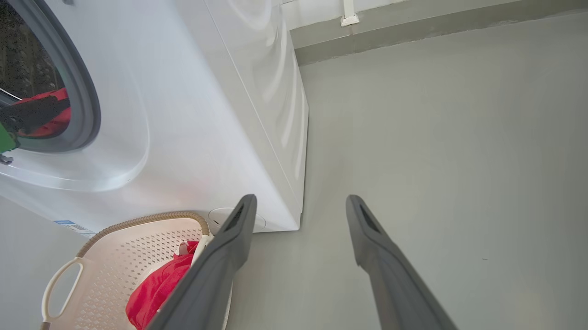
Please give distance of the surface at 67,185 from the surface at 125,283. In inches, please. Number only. 9.0
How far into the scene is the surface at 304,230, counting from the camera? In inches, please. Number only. 17.7
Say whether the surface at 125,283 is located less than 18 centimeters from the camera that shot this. no
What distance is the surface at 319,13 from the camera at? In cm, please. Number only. 90.2
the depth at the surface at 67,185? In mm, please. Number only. 381
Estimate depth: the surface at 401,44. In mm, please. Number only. 796
